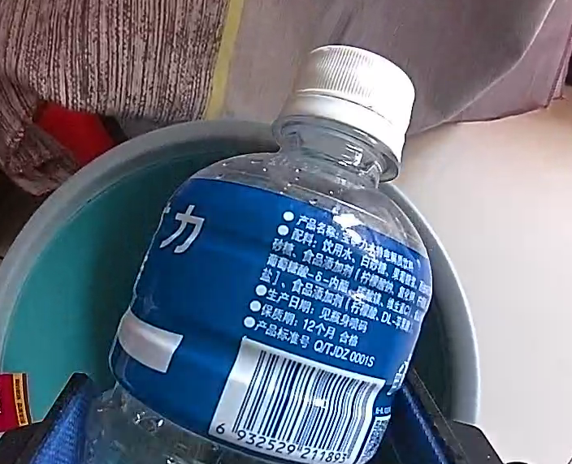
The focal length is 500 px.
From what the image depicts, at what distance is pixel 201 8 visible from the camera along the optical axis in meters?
0.251

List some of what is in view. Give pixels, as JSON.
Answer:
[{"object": "clear plastic blue-labelled bottle", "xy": [240, 381]}]

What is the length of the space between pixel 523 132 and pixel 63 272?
62.7 cm

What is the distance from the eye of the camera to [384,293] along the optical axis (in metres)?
0.088

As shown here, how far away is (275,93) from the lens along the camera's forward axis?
326 millimetres

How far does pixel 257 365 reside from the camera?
0.259 feet

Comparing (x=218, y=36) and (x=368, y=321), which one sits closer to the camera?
(x=368, y=321)

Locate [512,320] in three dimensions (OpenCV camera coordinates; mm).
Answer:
(280, 105, 564)

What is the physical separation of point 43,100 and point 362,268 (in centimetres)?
22.4

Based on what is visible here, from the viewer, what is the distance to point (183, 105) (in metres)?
0.285

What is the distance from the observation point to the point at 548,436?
1.639 ft

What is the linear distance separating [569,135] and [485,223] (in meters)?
0.197

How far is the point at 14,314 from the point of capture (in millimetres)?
226

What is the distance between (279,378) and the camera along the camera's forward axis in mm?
79

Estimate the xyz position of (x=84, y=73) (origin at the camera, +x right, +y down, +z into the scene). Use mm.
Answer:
(-103, -84, 235)

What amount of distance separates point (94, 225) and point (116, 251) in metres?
0.029

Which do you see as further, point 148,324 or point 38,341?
point 38,341

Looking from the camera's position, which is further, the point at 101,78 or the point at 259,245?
the point at 101,78
